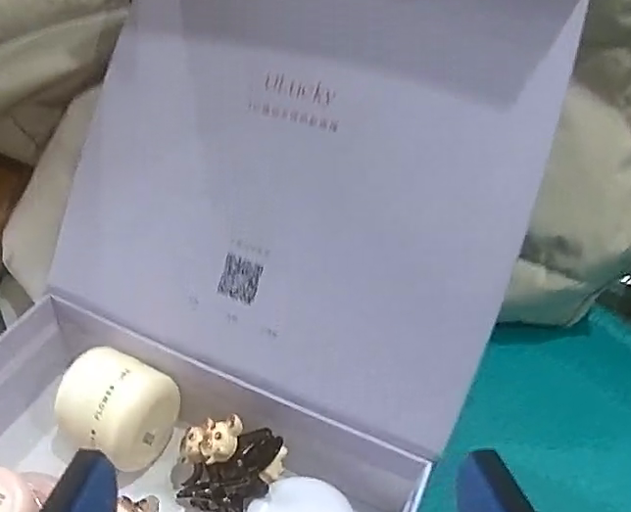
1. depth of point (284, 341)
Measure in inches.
10 in
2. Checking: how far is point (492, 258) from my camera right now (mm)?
232 mm
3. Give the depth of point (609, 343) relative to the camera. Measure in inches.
15 in
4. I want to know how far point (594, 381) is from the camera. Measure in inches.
14 in
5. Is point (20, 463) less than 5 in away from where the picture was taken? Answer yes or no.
no
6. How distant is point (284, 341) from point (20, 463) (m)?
0.16 m
